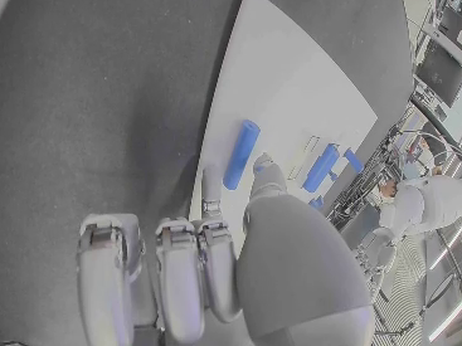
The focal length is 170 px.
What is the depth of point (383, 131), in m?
0.423
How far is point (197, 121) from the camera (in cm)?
10.7
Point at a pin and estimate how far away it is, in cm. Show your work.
Pixel: (242, 154)
Edges: (229, 189), (252, 123)
Apparent span = √((252 − 229)² + (189 − 123)²) = 70 px
True span ≈ 5.0 cm
Depth = focal length × true span ÷ apparent span = 170 × 5.0 ÷ 70 = 12.1 cm
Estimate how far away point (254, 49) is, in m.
0.090
